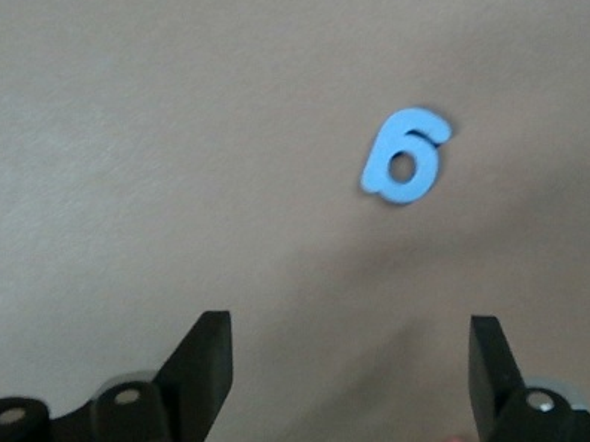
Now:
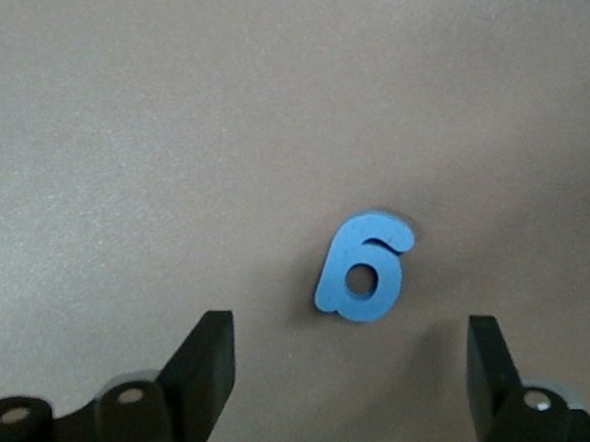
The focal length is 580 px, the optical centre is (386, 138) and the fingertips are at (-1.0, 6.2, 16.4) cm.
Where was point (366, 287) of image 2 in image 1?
[407, 172]
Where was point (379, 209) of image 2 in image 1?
[421, 106]
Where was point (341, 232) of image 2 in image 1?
[387, 124]
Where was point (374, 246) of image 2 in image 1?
[415, 137]
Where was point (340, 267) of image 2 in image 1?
[384, 154]
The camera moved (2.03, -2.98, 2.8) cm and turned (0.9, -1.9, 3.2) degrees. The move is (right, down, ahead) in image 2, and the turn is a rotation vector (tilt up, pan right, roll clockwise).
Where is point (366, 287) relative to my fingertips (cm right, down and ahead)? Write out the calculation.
Match in image 1: (407, 172)
Lens distortion: small
With the camera's turn undone = (407, 172) rotated by (-0.9, 1.9, -3.2) degrees = (428, 179)
Parallax in y = 179 - 287 = -108 px
Pixels from centre = 179 - 138 = 41 px
Depth = (focal length * move down - pixels from centre * move ahead) / parallax = (580 * (-2.98) - 41 * 2.8) / (-108) = (-1728.4 - 114.8) / (-108) = -1843.2 / (-108) = 17.1 cm
Right of the camera = (x - centre x) * depth / focal length = (366 - 386) * 17.1 / 580 = -0.6 cm
Down from the camera = (y - centre y) * depth / focal length = (287 - 138) * 17.1 / 580 = 4.4 cm
From the fingertips = (right, down, depth) - fingertips = (-0.6, 4.4, 17.1) - (-1.0, 6.2, 16.4) = (0.4, -1.8, 0.7) cm
Between the fingers? maybe
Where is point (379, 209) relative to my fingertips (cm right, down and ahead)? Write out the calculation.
Match in image 1: (421, 106)
Lens distortion: small
With the camera's turn undone = (421, 106) rotated by (-0.9, 1.9, -3.2) degrees = (439, 113)
Parallax in y = 113 - 209 = -96 px
Pixels from centre = 113 - 138 = -25 px
Depth = (focal length * move down - pixels from centre * move ahead) / parallax = (580 * (-2.98) - (-25) * 2.8) / (-96) = (-1728.4 - (-70)) / (-96) = -1658.4 / (-96) = 17.3 cm
Right of the camera = (x - centre x) * depth / focal length = (379 - 386) * 17.3 / 580 = -0.2 cm
Down from the camera = (y - centre y) * depth / focal length = (209 - 138) * 17.3 / 580 = 2.1 cm
From the fingertips = (right, down, depth) - fingertips = (-0.2, 2.1, 17.3) - (-1.0, 6.2, 16.4) = (0.8, -4.1, 0.9) cm
Between the fingers? no
